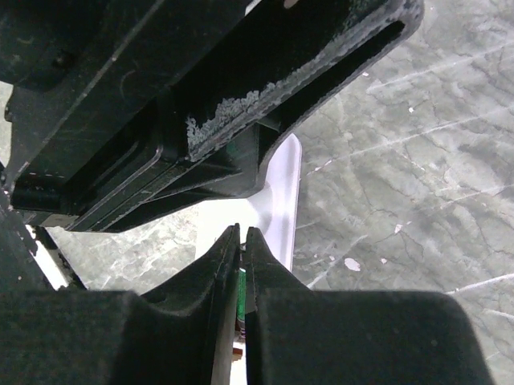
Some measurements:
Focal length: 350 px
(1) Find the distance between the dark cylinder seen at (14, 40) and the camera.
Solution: 56 mm
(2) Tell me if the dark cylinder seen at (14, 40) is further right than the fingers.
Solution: Nope
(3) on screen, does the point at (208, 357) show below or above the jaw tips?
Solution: Below
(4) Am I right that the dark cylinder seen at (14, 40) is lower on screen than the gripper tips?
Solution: Nope
